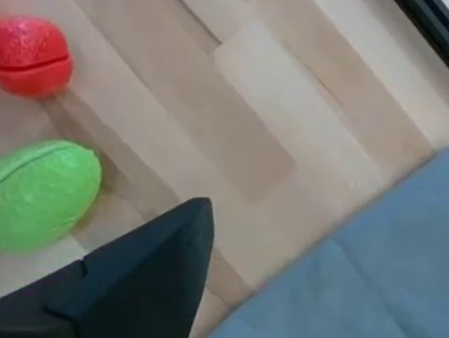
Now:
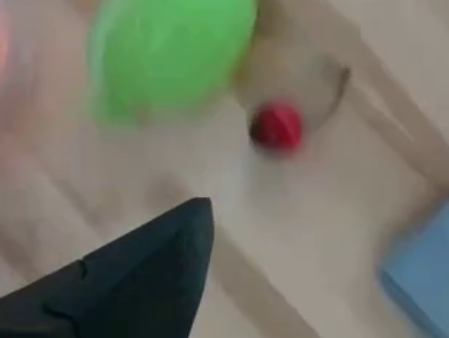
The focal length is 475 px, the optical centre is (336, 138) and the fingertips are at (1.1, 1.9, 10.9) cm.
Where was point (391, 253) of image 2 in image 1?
out of view
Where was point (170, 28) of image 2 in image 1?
[37, 189]
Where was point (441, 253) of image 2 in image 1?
out of view
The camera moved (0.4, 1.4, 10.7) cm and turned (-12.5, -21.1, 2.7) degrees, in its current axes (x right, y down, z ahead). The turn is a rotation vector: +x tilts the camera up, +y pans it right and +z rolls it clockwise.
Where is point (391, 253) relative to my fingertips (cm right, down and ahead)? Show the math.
Same point in image 1: out of view, so can't triangulate
Depth by eye ≈ 20.1 cm
Right of the camera = (x - centre x) * depth / focal length = (391 - 336) * 20.1 / 475 = 2.3 cm
Down from the camera = (y - centre y) * depth / focal length = (253 - 138) * 20.1 / 475 = 4.9 cm
Offset = (right, down, depth) - fingertips = (2.3, 4.9, 20.1) - (1.1, 1.9, 10.9) = (1.2, 3.0, 9.2) cm
Would the fingertips close on that exact spot? no
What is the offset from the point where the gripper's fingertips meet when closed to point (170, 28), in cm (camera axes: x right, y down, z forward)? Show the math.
Same point in image 1: (37, 189)
Lens distortion: small
Without the rotation = (37, 189) rotated by (12.5, 21.1, -2.7) degrees = (244, 92)
Parallax in x = 244 - 170 = 74 px
Pixels from centre = 244 - 336 = -92 px
Depth = (focal length * move right - pixels from centre * move ahead) / parallax = (475 * 0.4 - (-92) * 10.7) / 74 = (190 - (-984.4)) / 74 = 1174.4 / 74 = 15.9 cm
Right of the camera = (x - centre x) * depth / focal length = (170 - 336) * 15.9 / 475 = -5.6 cm
Down from the camera = (y - centre y) * depth / focal length = (28 - 138) * 15.9 / 475 = -3.7 cm
Offset = (right, down, depth) - fingertips = (-5.6, -3.7, 15.9) - (1.1, 1.9, 10.9) = (-6.7, -5.6, 5.0) cm
Would the fingertips close on that exact spot? no
